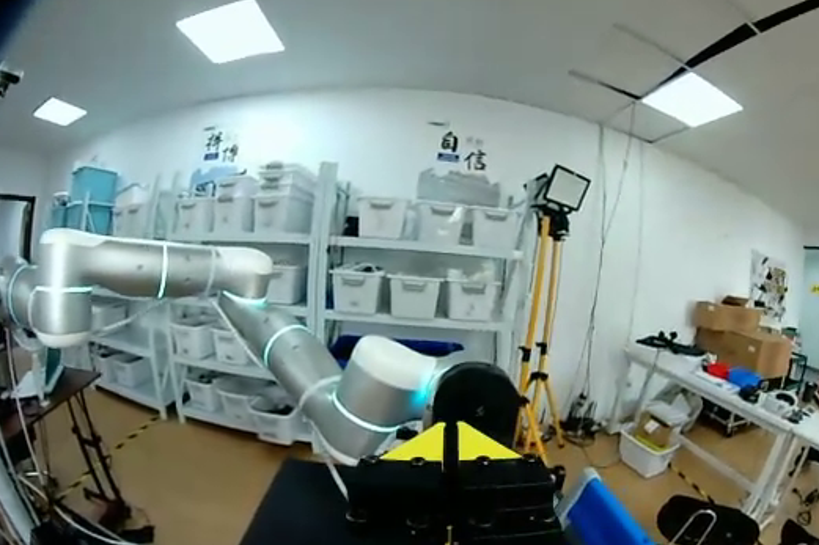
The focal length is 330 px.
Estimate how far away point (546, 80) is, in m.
1.867
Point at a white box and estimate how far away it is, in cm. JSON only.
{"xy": [412, 292], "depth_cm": 174.4}
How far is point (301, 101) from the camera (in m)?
2.050
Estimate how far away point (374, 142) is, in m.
2.180
